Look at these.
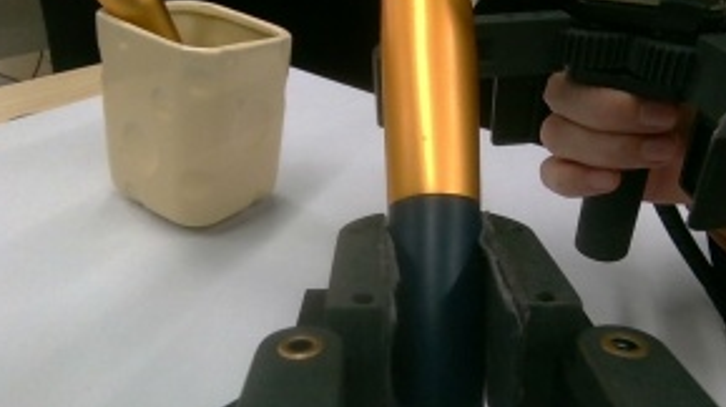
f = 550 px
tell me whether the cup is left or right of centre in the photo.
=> left
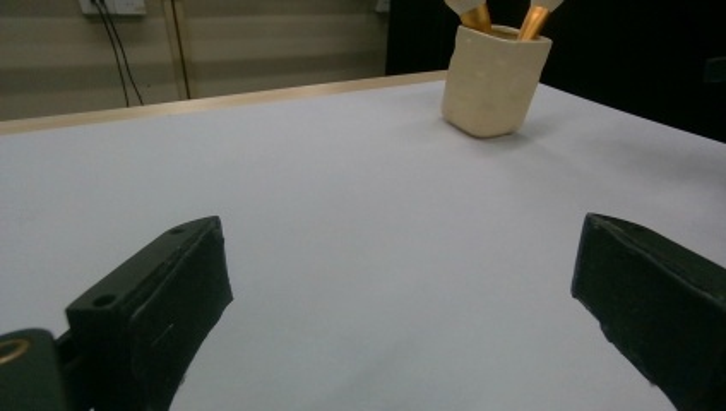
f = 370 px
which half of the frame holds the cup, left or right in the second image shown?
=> right
